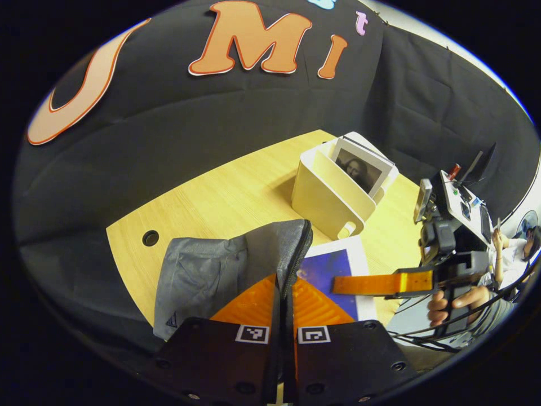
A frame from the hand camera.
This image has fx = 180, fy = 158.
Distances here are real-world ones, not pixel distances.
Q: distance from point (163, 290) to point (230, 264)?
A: 7.1 in
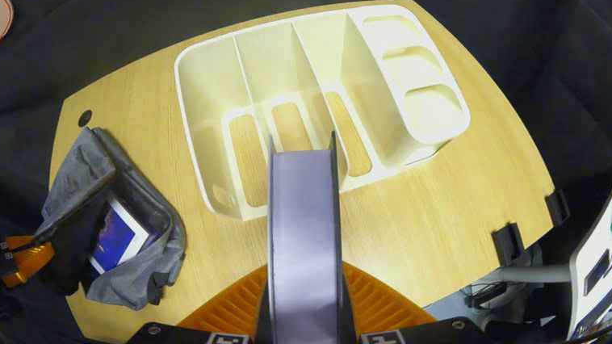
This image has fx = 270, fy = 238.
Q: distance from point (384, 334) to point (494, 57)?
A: 53.7 in
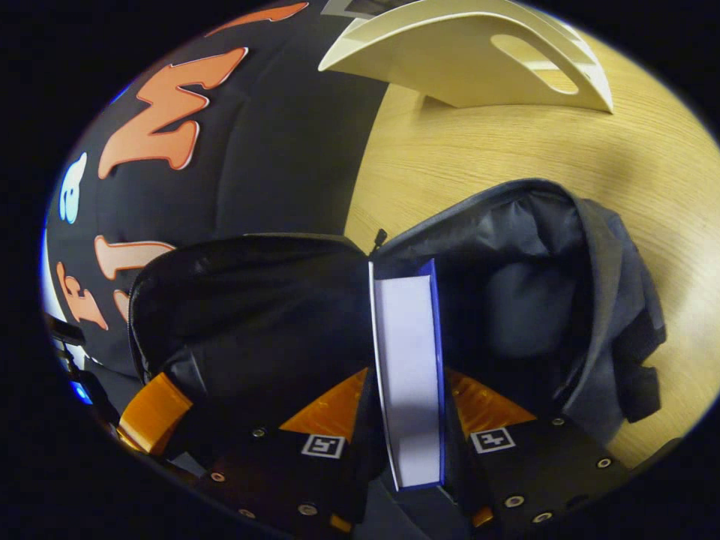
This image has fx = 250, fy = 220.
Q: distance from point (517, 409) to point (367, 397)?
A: 2.9 in
